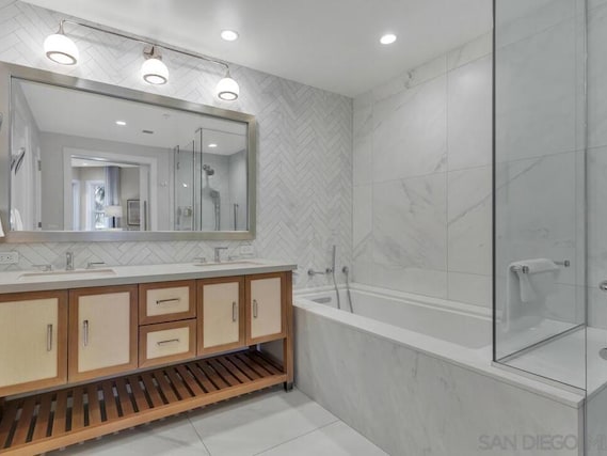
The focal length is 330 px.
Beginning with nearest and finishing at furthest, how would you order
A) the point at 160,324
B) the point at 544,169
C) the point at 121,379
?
the point at 544,169
the point at 160,324
the point at 121,379

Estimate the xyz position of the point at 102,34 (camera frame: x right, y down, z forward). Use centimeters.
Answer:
(-135, -130, 217)

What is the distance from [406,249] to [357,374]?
139cm

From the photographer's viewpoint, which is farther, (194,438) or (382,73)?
(382,73)

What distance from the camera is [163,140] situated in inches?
95.0

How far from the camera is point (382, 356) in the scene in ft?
5.75

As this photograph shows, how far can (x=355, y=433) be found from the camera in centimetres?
187

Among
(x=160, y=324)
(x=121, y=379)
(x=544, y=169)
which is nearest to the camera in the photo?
(x=544, y=169)

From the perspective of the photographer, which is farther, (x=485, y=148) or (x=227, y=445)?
(x=485, y=148)

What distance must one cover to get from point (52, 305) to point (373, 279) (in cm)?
255

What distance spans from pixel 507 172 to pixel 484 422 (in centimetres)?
105

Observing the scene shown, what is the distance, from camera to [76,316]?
1.59 m

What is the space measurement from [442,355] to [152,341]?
149 cm

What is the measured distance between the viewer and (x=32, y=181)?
1973 mm

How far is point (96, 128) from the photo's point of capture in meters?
2.18

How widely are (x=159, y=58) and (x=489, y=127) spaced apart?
238 cm

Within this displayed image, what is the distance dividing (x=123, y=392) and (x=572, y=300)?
8.17 feet

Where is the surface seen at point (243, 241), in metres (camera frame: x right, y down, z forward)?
(-0.51, 0.12, 2.77)

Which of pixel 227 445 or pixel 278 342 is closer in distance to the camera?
pixel 227 445

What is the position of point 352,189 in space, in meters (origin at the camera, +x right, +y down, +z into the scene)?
(0.51, -0.40, 3.49)

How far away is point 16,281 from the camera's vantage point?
150 centimetres

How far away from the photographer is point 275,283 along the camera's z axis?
2286 millimetres

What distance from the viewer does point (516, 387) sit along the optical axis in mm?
1251
